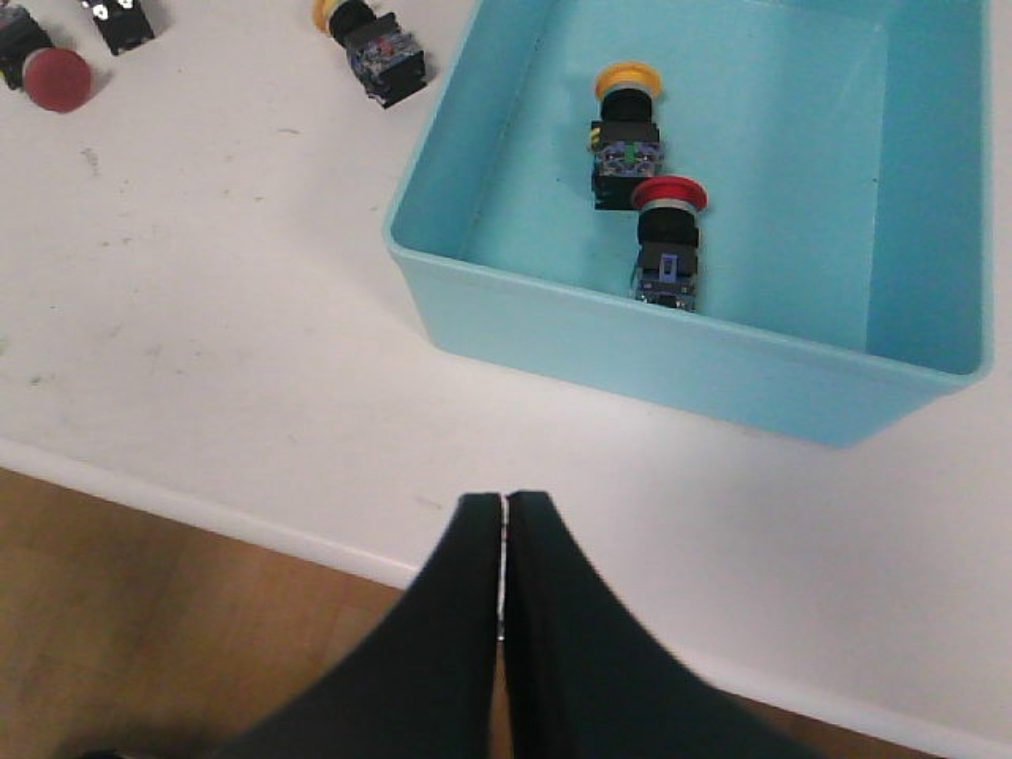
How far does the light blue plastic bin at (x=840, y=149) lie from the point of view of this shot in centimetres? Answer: 45.7cm
